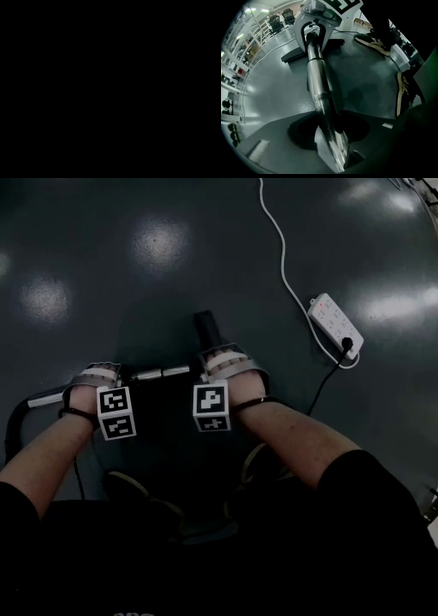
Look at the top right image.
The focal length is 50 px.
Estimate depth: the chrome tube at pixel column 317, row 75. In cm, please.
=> 10.0 cm.
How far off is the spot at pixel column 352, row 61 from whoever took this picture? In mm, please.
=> 185 mm.
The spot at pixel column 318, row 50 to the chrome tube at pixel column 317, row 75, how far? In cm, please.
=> 8.4 cm.
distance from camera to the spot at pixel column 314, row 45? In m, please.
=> 0.118 m.
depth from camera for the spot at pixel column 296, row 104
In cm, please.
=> 12.2 cm.
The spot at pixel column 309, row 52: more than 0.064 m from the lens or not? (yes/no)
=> Yes.
